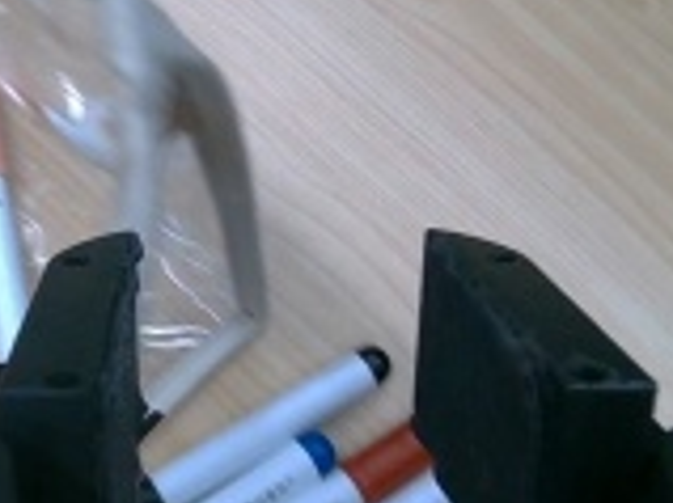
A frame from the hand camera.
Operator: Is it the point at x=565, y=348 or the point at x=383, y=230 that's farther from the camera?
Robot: point at x=383, y=230
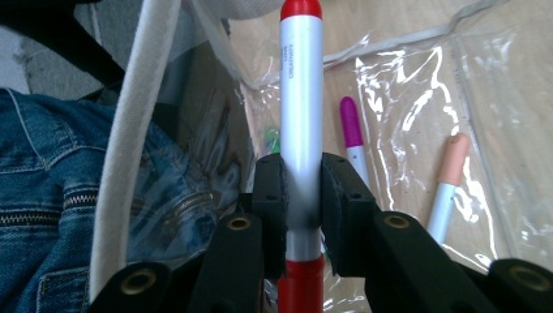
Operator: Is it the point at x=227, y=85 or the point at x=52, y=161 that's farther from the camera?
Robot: point at x=227, y=85
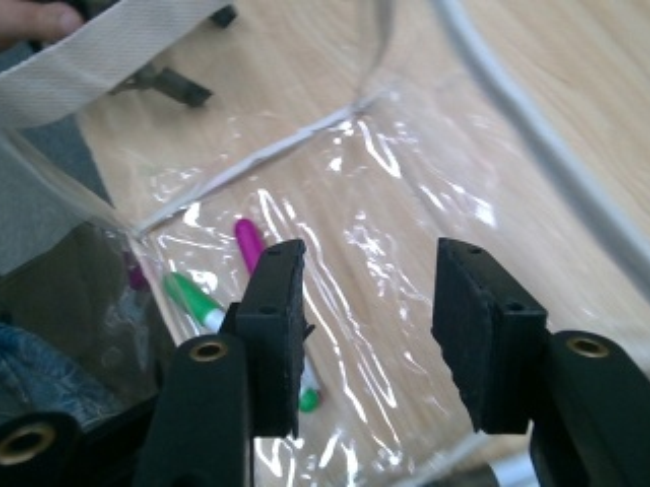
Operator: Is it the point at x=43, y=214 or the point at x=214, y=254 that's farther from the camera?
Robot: point at x=43, y=214
